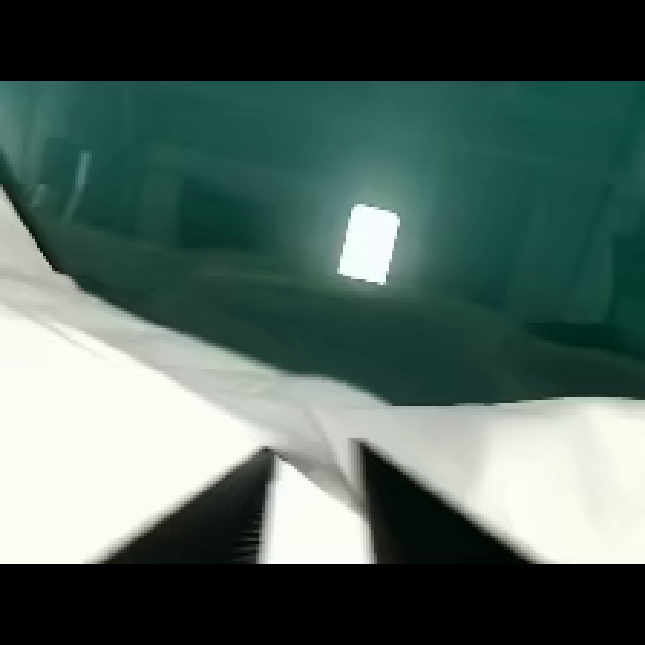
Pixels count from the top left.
1. Quick one: depth of the surface at (416, 539)? Round it.
roughly 12 cm
2. Is the surface at (370, 490) in excess of 6.4 cm from the lens?
yes
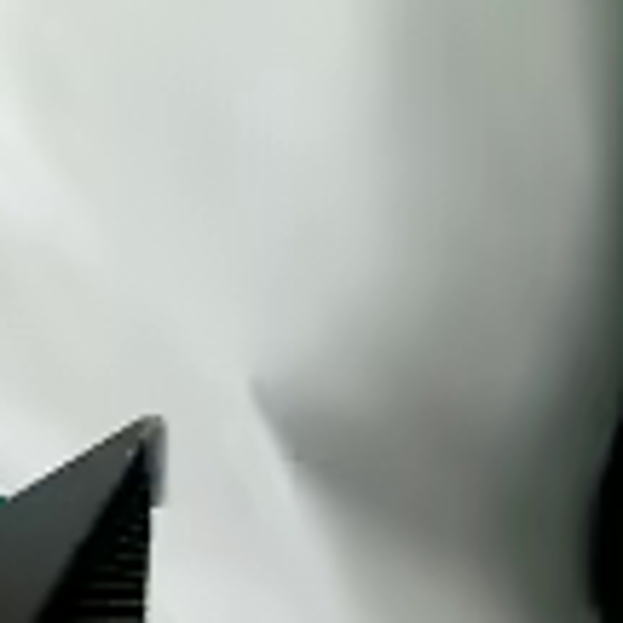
3. Quick one: depth of the surface at (37, 550)? Round it.
roughly 13 cm
4. Is the surface at (124, 545) in excess of 6 cm from the lens?
yes
